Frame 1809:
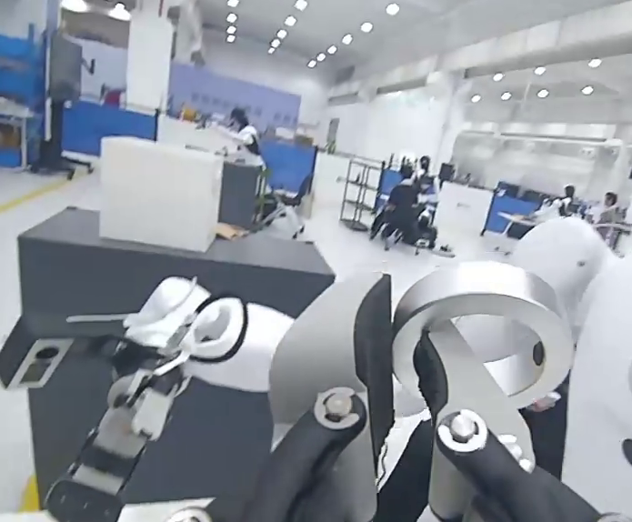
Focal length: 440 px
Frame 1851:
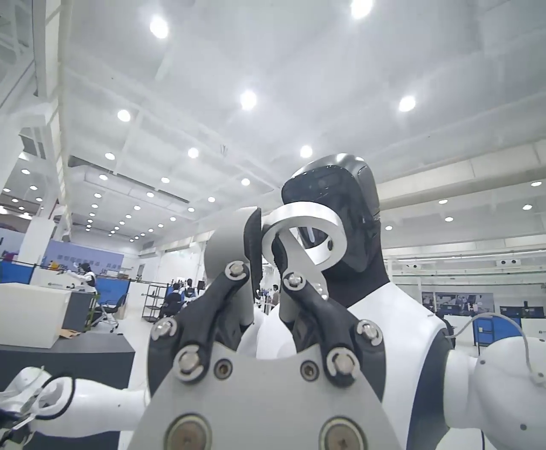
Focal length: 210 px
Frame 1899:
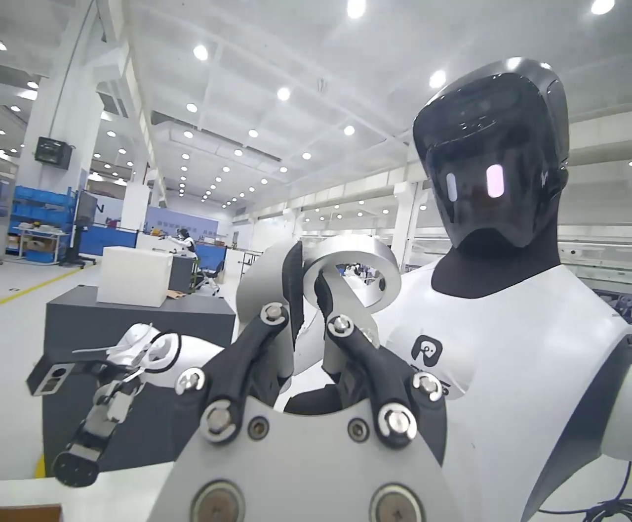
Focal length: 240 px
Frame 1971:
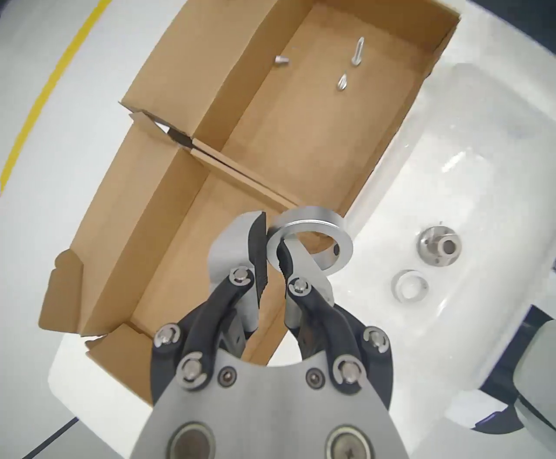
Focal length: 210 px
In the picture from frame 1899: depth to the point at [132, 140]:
573 cm
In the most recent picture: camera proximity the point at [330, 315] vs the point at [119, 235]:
the point at [330, 315]
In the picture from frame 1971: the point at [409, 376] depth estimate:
29 cm
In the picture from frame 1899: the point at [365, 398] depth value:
7 cm
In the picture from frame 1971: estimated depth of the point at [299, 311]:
8 cm
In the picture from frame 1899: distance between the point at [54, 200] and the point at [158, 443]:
594 cm
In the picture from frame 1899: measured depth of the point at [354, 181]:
701 cm
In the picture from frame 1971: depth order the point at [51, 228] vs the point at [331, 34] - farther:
the point at [51, 228]
